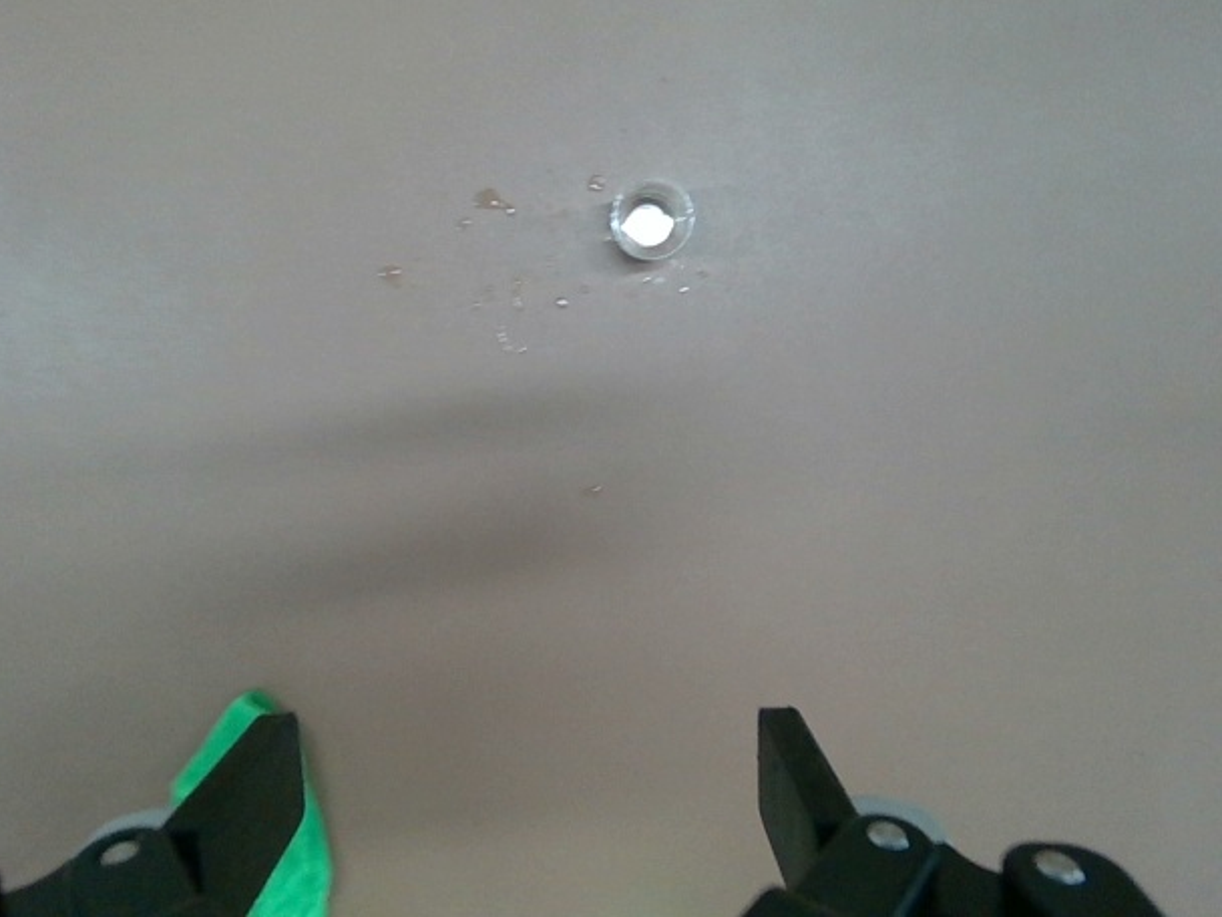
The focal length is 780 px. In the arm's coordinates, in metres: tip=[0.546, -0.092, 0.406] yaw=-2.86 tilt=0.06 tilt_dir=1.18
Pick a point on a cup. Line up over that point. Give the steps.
Cup: at (654, 220)
Going straight down, the gripper lands at: (585, 425)
Error right in the picture ≈ 0.051 m
Error up in the picture ≈ 0.147 m
Picture right, in the arm's axes = (cos(yaw), sin(yaw)) = (cos(-2.86), sin(-2.86)) = (-0.961, -0.278)
Picture up, in the arm's axes = (-sin(yaw), cos(yaw)) = (0.278, -0.961)
Move = error right × picture right + error up × picture up = 0.051 × (-0.961, -0.278) + 0.147 × (0.278, -0.961) = (-0.008, -0.155) m
New position = tip + move = (0.546, -0.092) + (-0.008, -0.155) = (0.538, -0.247) m
Length of the move = √((-0.008)² + (-0.155)²) = 0.155 m
Already lined up (within 0.02 m)? 0.155 ≥ 0.02, so no
